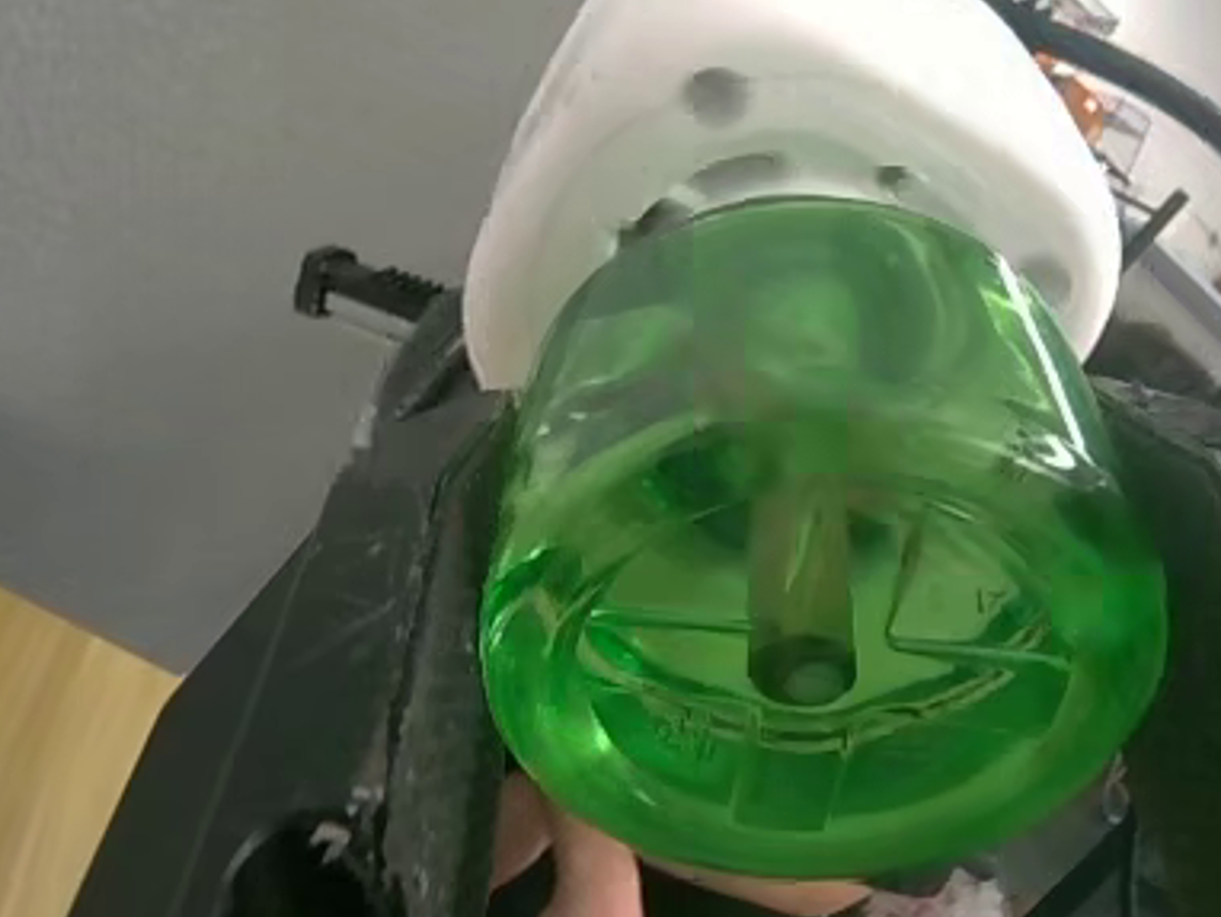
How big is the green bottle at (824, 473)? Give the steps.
True span ≈ 4.8 cm
Endpoints: (824, 199), (824, 877)
Span in the image = 877 − 199 = 678 px
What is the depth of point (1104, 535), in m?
0.076
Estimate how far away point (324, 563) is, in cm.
7.2
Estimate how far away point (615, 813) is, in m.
0.086
